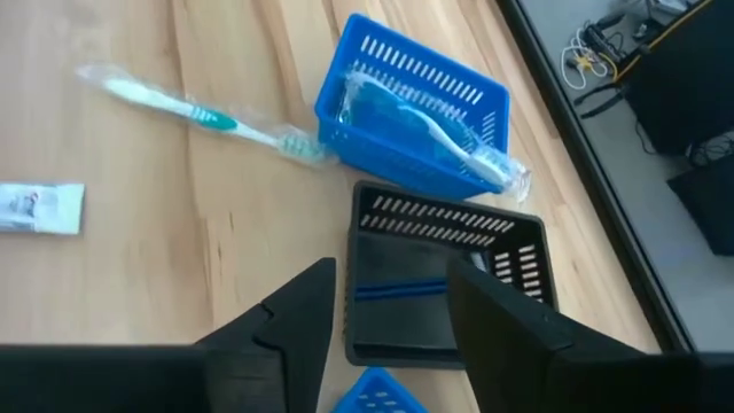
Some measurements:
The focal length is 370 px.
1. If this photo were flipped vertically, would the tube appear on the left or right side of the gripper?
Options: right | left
left
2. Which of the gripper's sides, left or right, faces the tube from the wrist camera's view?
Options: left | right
left
